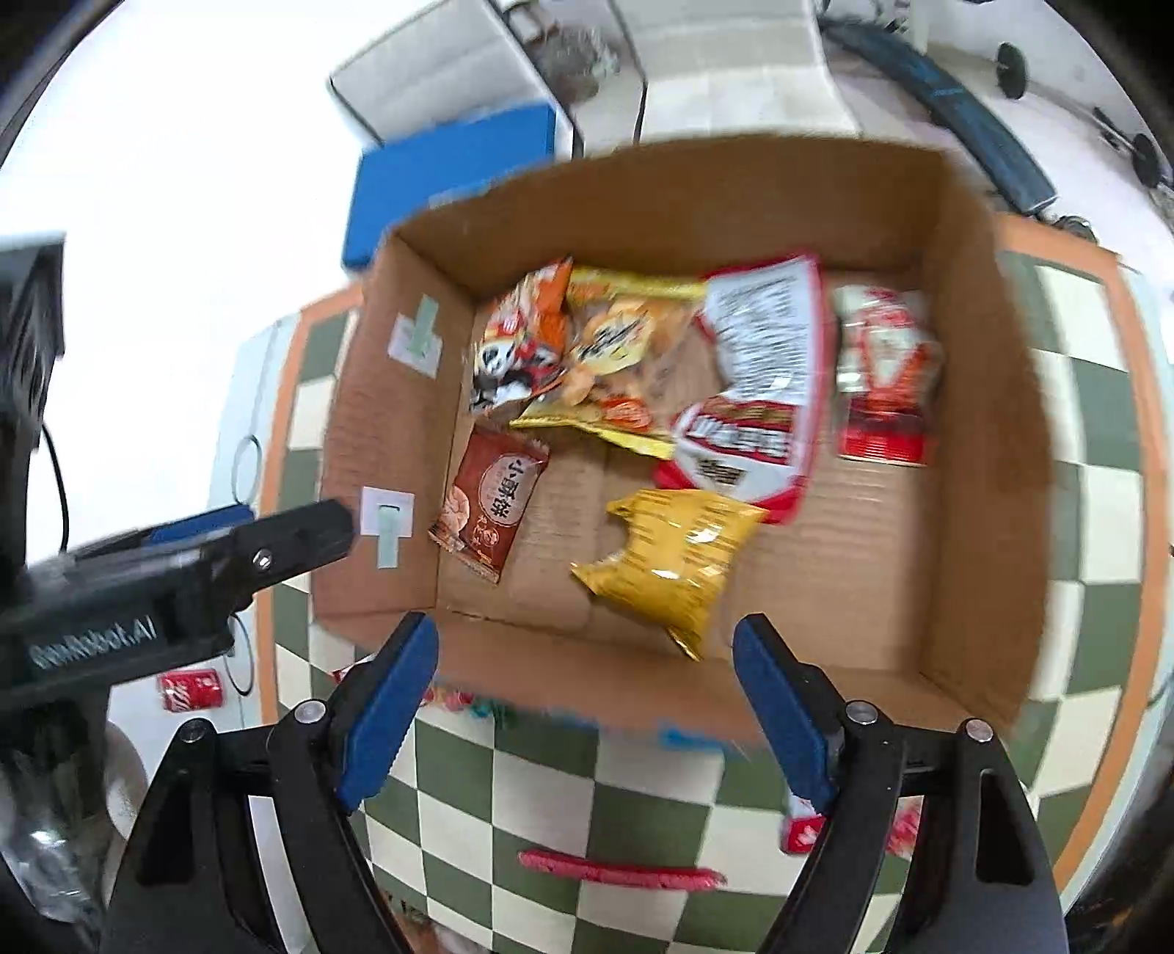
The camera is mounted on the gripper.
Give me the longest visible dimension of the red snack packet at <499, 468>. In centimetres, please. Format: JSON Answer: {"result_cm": 8.6}
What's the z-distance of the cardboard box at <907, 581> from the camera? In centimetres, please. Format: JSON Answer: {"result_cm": 18.2}
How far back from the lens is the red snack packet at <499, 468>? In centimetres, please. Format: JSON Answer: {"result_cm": 26.6}
